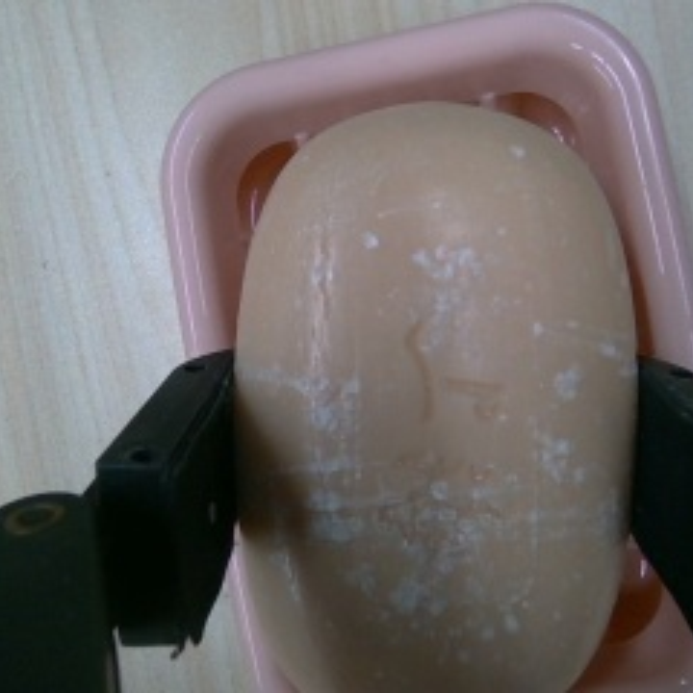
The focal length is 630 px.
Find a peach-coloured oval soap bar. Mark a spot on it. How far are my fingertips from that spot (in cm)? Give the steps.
Where the fingertips would meet: pixel (415, 382), depth: about 11.2 cm
Peach-coloured oval soap bar: pixel (437, 339), depth: about 7.3 cm
Forward = object depth - fingertip depth = 7.3 - 11.2 = -3.9 cm
Right of the fingertips: about 0.0 cm
Down from the fingertips: about -0.7 cm
Straight-line distance = sqrt(forward^2 + right^2 + down^2) = sqrt((-3.9)^2 + 0.0^2 + (-0.7)^2) = 4.0 cm
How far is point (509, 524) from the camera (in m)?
0.073
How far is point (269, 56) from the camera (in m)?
0.141
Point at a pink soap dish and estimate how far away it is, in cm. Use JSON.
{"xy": [529, 62], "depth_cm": 10.5}
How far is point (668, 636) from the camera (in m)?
0.105
